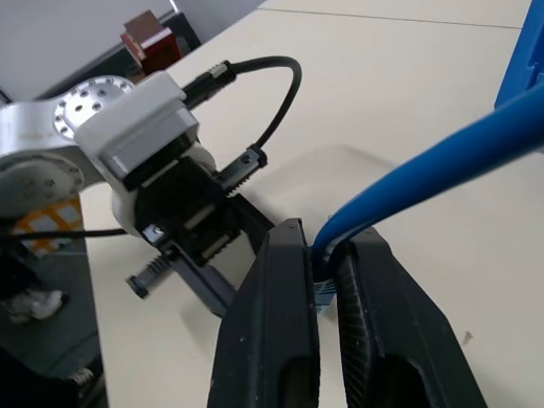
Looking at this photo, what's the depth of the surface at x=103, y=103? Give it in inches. 8.8
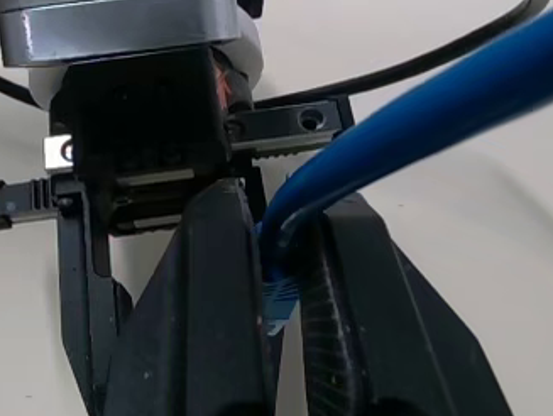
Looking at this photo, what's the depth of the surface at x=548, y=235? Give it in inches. 8.9
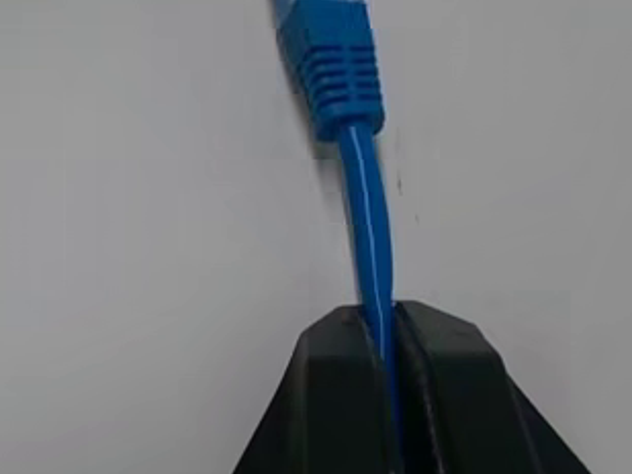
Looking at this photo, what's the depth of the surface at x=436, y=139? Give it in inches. 5.2
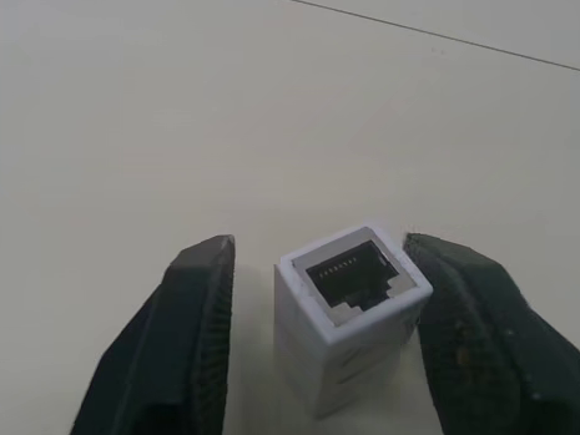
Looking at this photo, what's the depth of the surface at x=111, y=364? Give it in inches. 2.6
